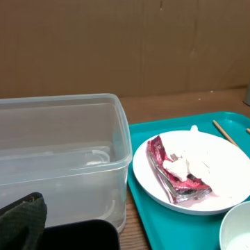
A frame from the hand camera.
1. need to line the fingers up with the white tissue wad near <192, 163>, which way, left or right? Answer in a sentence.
Measured against the claw, the white tissue wad near <192, 163> lies right.
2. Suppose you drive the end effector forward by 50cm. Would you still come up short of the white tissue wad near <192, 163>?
No.
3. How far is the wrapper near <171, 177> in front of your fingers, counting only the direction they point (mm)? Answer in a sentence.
The forward distance from the fingertips along the gripper's pointing direction to the wrapper near <171, 177> is 184mm.
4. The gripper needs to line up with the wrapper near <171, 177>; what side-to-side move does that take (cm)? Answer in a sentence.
Taken left-right from the claw, the wrapper near <171, 177> is located 2.4cm to the right.
